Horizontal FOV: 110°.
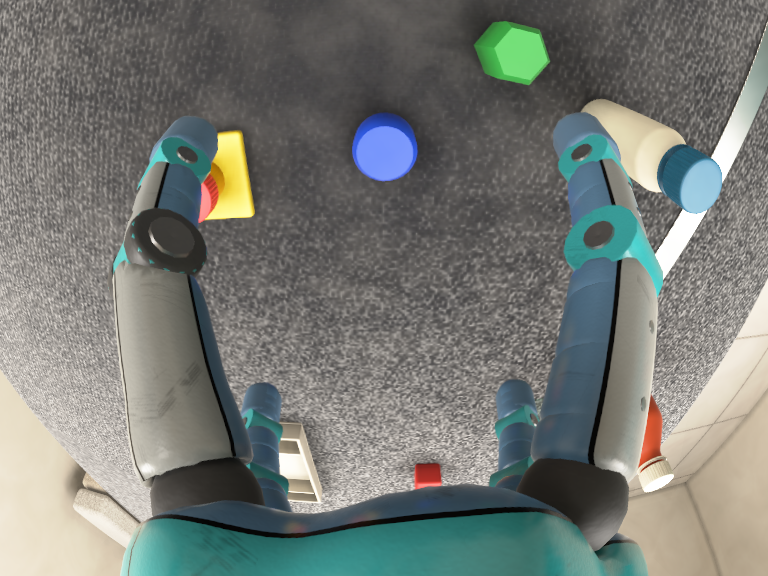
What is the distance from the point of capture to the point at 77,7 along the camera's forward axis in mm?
176

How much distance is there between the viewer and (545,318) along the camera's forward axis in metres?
0.34

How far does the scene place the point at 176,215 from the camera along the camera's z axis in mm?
64

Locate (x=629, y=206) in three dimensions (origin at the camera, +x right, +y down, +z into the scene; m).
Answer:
(0.044, -0.015, 0.062)

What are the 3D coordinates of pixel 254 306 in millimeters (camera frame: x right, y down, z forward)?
(-113, 16, 334)

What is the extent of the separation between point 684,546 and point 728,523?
0.39 meters

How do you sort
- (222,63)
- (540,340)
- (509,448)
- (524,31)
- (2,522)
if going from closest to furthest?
(509,448) < (524,31) < (222,63) < (540,340) < (2,522)

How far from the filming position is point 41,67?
7.77 inches

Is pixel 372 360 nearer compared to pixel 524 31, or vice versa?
pixel 524 31

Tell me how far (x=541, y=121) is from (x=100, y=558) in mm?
2462

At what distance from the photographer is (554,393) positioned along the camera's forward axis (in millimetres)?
51

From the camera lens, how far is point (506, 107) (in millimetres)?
236

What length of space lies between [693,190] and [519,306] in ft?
0.66

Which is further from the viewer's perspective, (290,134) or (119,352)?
(290,134)

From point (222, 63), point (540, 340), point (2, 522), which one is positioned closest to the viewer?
point (222, 63)

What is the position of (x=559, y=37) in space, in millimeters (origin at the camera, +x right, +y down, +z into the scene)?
(113, -162, 205)

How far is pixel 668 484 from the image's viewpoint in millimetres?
2415

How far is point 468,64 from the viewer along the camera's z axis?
22.0 centimetres

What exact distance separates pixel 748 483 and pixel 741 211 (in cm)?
304.6

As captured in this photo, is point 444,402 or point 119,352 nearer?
point 119,352

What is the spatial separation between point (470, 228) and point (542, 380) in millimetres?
203

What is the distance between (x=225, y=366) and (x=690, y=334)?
51.2 cm

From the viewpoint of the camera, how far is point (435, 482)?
0.46m
